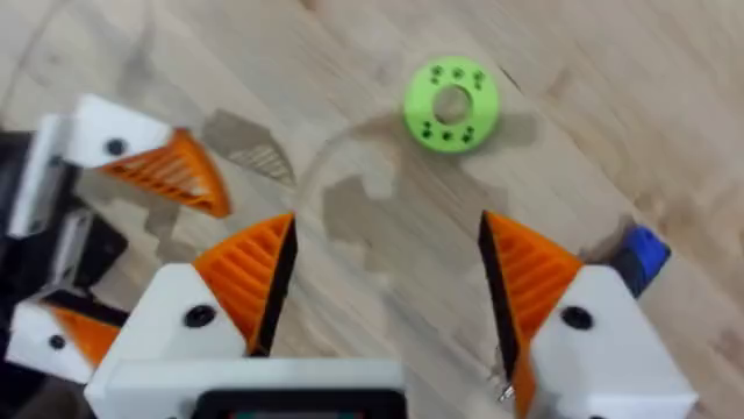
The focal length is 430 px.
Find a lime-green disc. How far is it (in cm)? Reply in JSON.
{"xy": [453, 71], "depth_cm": 38.7}
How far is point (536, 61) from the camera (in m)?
0.40
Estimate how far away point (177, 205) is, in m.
0.43
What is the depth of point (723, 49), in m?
0.40
